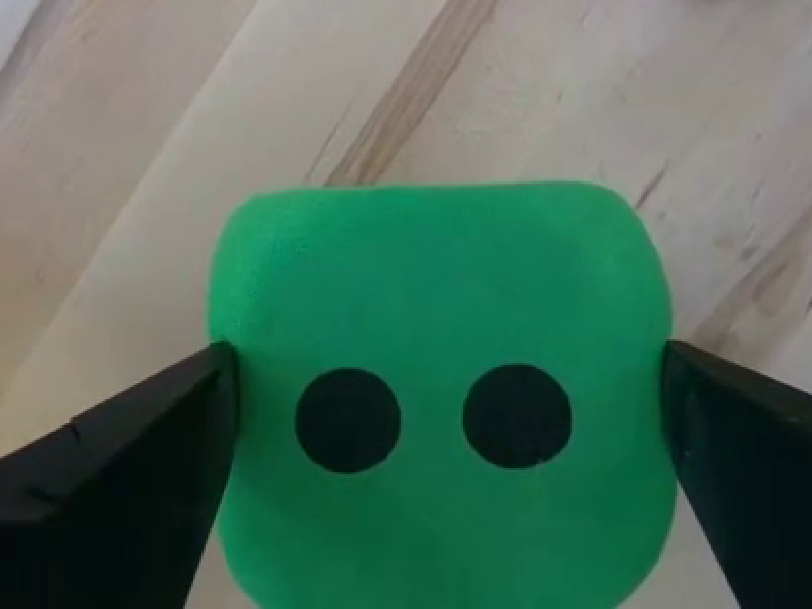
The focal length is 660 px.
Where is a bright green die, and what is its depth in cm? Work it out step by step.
Position in the image: (420, 287)
Edge pixels: (242, 403), (657, 393)
Apparent span = √((657 - 242)² + (403 - 393)²) = 415 px
True span ≈ 6.6 cm
Distance = focal length × true span / apparent span = 660 × 6.6 / 415 = 10.5 cm
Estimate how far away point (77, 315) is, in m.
0.183
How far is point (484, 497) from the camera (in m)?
0.102
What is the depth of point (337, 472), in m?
0.103
